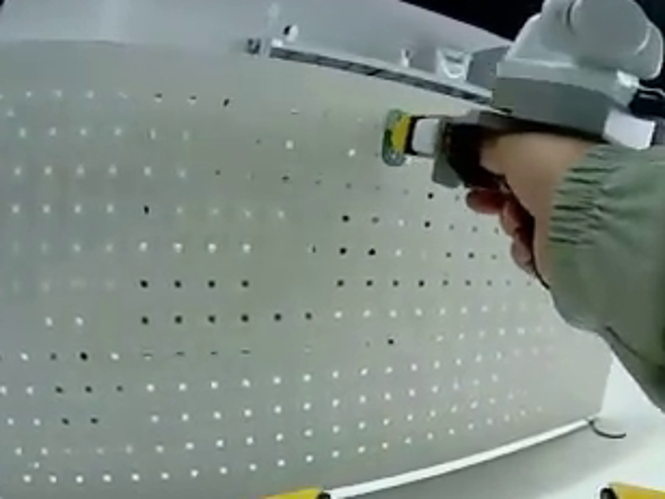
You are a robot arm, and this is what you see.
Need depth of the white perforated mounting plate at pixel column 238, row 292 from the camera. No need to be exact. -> About 34 centimetres.
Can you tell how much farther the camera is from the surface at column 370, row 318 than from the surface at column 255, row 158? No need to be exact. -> About 5 centimetres.
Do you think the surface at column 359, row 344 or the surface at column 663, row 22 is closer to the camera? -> The surface at column 359, row 344.
